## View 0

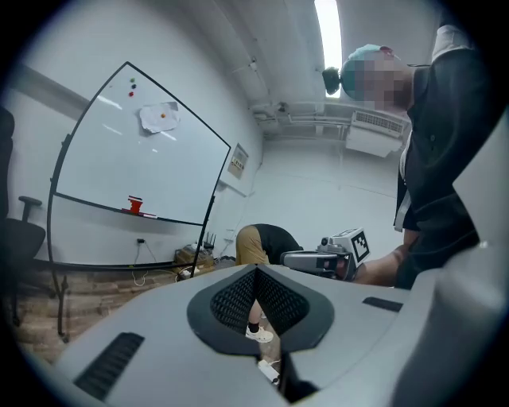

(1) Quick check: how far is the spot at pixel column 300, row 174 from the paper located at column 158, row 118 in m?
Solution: roughly 2.45 m
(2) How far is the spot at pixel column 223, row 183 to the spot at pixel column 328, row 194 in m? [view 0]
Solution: 2.00 m or so.
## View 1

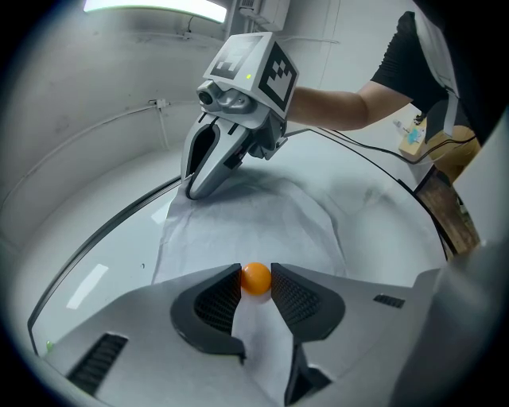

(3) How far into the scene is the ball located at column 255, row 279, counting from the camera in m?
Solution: Maybe 0.11 m.
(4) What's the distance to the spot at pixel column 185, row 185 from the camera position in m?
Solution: Maybe 0.13 m.
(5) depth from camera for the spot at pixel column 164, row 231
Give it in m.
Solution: Maybe 0.12 m.
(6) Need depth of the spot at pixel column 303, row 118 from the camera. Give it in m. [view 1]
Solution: The depth is 0.14 m.
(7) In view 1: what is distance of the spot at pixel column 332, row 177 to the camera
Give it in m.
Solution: Looks like 0.24 m.
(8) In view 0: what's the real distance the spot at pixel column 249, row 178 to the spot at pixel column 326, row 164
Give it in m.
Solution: My estimate is 1.70 m.
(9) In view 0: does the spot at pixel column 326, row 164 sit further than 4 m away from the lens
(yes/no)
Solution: No.
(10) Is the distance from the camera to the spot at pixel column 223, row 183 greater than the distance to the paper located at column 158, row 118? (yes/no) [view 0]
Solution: Yes.
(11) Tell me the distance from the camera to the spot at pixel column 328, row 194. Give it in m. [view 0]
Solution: 2.13 m or so.
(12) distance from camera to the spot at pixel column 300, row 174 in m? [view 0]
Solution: The spot at pixel column 300, row 174 sits about 2.42 m away.
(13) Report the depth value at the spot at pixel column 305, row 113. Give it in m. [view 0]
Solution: I'd say 1.97 m.
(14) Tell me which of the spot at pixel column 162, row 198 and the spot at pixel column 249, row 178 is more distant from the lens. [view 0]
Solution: The spot at pixel column 249, row 178 is further.
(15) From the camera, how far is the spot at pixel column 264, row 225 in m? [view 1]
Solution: Maybe 0.14 m.
